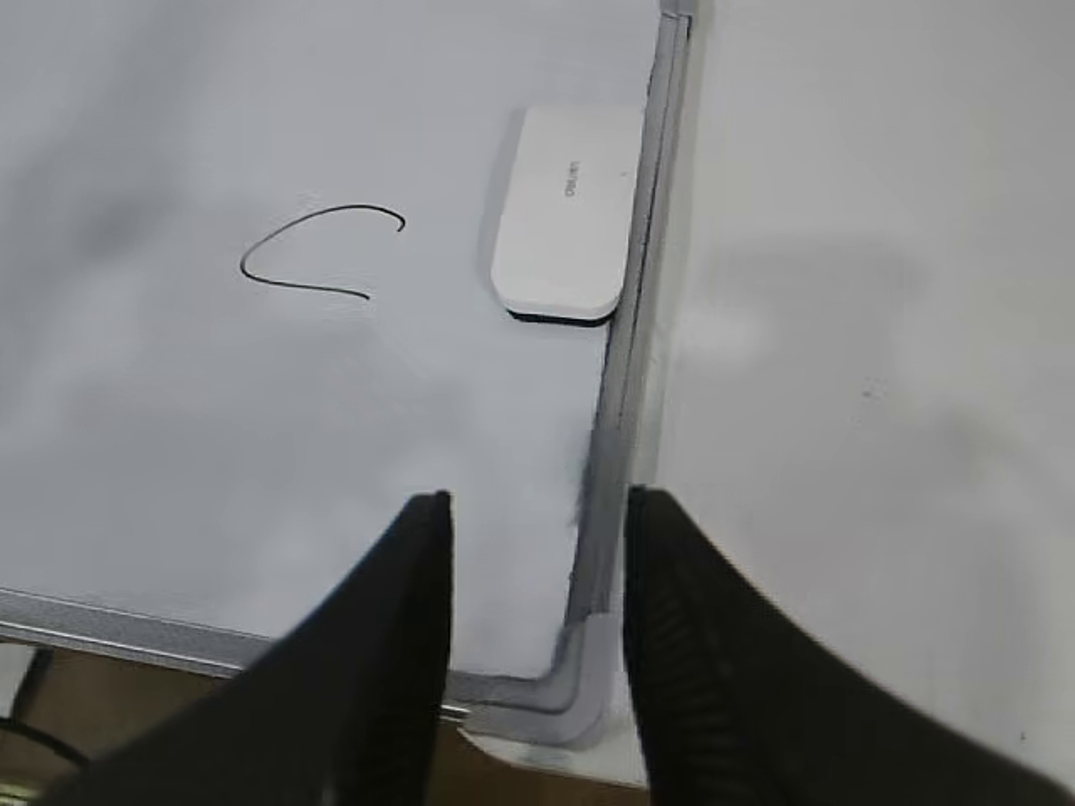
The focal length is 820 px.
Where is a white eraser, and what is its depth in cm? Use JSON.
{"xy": [565, 219], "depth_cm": 39.4}
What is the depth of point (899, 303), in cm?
40.6
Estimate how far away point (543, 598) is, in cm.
32.5
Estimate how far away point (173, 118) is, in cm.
48.0
